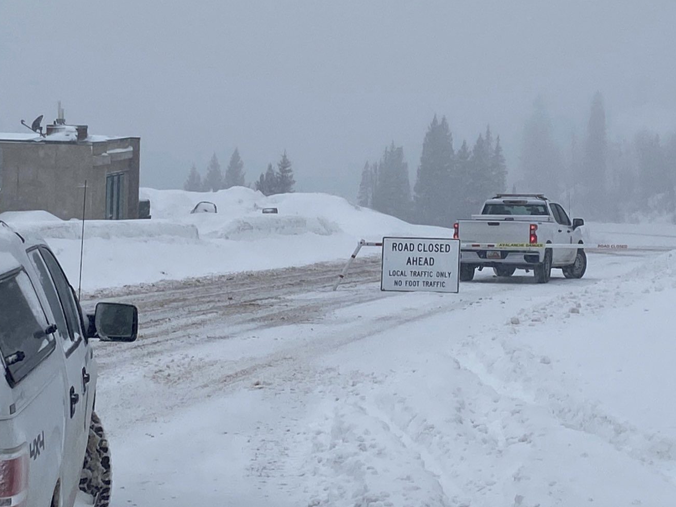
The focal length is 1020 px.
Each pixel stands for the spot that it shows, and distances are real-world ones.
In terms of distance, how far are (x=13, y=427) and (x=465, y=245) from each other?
19.1m

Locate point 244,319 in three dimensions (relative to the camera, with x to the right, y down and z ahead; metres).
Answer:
(-1.37, 0.97, 15.07)

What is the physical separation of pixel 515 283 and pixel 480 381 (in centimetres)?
1271

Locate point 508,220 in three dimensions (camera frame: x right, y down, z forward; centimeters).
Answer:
(367, -71, 2188)

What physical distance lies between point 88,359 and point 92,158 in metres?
35.0

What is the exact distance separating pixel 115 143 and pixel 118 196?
237cm

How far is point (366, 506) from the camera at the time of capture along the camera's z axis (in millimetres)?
5968

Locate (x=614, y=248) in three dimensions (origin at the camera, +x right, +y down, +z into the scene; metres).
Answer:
(5.51, -0.10, 20.11)

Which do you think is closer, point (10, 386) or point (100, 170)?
point (10, 386)

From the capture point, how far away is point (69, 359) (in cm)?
442

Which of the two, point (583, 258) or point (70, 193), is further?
point (70, 193)

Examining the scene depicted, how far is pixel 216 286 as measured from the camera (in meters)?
20.3

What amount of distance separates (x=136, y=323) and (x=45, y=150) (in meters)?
35.7

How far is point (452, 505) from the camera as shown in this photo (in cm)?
626

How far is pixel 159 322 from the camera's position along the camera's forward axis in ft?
47.4

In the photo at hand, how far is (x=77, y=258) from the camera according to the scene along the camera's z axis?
22.5 meters

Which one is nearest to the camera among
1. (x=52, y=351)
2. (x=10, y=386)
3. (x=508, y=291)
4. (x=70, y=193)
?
(x=10, y=386)

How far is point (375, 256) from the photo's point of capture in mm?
31667

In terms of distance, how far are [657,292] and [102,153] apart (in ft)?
94.8

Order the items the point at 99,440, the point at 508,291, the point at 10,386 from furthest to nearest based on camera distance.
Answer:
1. the point at 508,291
2. the point at 99,440
3. the point at 10,386

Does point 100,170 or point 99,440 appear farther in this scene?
point 100,170

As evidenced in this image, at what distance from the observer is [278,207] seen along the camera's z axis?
225 ft

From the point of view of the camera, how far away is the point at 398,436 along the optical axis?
801cm
